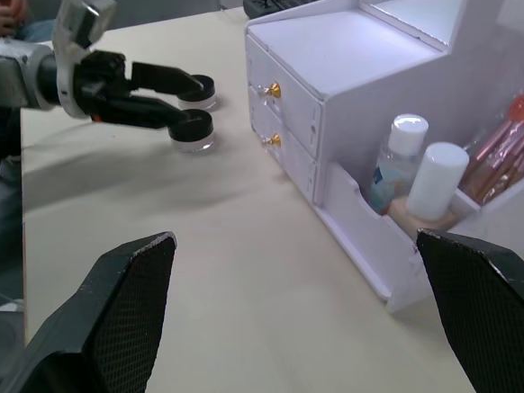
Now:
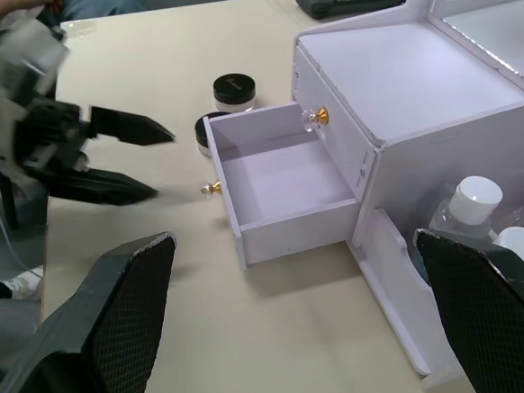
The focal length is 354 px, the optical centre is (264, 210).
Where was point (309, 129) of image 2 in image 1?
[264, 103]
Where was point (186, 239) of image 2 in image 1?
[161, 217]
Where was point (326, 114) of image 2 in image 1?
[278, 88]
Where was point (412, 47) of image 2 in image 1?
[347, 27]
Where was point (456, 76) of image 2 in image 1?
[384, 45]
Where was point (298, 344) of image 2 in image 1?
[274, 291]
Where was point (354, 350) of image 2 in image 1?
[325, 290]
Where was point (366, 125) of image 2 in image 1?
[311, 84]
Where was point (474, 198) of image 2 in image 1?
[406, 129]
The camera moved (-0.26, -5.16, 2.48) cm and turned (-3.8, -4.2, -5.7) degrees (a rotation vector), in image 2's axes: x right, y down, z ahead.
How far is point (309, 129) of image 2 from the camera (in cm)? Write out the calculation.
Match in image 1: (264, 103)
Lens distortion: small
Without the rotation = (264, 103) rotated by (3.8, 4.2, 5.7) degrees = (302, 78)
Shift in y = 78 − 129 = -51 px
Pixels from centre = 78 − 210 = -132 px
Depth = (focal length × move down − pixels from centre × move ahead) ÷ shift = (354 × (-5.16) − (-132) × 2.48) ÷ (-51) = (-1826.64 − (-327.36)) ÷ (-51) = -1499.28 ÷ (-51) = 29.4 cm
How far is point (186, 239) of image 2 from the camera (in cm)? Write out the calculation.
Match in image 1: (161, 217)
Lens distortion: small
Without the rotation = (161, 217) rotated by (3.8, 4.2, 5.7) degrees = (189, 185)
Shift in y = 185 − 239 = -54 px
Pixels from centre = 185 − 210 = -25 px
Depth = (focal length × move down − pixels from centre × move ahead) ÷ shift = (354 × (-5.16) − (-25) × 2.48) ÷ (-54) = (-1826.64 − (-62)) ÷ (-54) = -1764.64 ÷ (-54) = 32.7 cm
